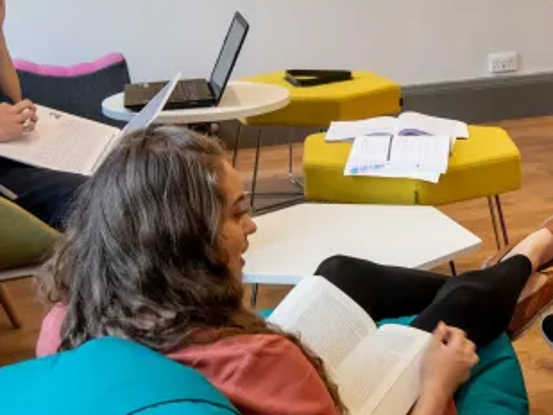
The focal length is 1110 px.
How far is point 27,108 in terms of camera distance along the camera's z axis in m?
2.76

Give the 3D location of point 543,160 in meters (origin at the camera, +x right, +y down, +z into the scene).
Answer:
(1.16, -0.21, 4.81)

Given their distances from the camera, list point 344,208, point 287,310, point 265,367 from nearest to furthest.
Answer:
1. point 265,367
2. point 287,310
3. point 344,208

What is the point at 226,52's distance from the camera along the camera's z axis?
3.90m

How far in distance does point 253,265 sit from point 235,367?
1.04 metres

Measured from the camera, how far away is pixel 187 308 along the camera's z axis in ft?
4.86

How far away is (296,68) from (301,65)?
440 mm

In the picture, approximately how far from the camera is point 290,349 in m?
1.52

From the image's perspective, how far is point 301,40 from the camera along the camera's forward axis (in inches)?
206

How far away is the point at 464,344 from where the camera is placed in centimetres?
204

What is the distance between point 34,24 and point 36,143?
88.8 inches

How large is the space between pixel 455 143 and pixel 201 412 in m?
2.14

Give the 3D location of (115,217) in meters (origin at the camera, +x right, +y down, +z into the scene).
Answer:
(-0.21, 0.01, 1.49)

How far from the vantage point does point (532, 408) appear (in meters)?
2.63

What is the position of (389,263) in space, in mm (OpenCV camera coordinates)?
(252, 124, 2485)

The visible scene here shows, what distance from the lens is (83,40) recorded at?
16.1 feet

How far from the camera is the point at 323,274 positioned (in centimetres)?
235

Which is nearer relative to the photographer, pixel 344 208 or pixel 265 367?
pixel 265 367

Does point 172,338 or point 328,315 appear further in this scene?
point 328,315

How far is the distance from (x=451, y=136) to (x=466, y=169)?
0.25 meters

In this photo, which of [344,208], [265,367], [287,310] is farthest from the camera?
[344,208]

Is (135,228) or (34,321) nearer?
(135,228)

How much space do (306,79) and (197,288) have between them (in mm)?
2906
